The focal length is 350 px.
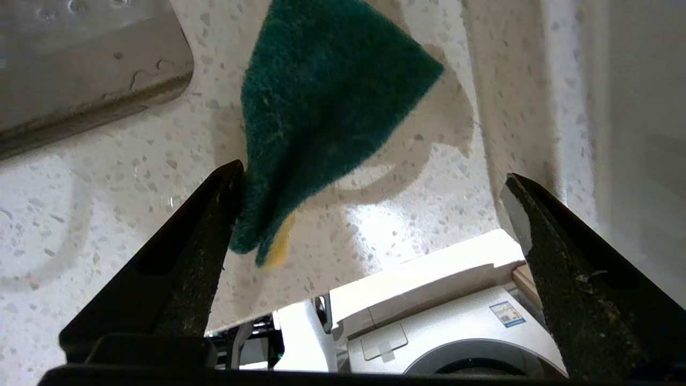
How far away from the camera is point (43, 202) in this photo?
0.13 m

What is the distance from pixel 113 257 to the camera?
140 mm

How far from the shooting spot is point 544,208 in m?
0.10

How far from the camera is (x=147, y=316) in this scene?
6.6 cm

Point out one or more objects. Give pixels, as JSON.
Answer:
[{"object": "sponge", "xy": [321, 106]}]

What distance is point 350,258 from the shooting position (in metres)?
0.16

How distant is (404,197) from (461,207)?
28mm

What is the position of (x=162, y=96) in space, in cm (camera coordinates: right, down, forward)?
(-6.7, -3.7, 12.7)

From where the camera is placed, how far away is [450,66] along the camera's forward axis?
13.4cm

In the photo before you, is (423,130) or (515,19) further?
(423,130)

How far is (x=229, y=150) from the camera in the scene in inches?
5.22

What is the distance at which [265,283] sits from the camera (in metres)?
0.16

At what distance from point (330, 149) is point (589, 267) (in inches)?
3.11

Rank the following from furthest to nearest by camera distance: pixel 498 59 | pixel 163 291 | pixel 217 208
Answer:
pixel 498 59 > pixel 217 208 > pixel 163 291

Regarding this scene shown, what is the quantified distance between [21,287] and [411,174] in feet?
0.55

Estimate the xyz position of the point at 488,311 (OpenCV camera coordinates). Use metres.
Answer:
(0.503, 0.402, 1.192)

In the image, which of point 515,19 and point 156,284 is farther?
point 515,19

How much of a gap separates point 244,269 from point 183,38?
0.09 m
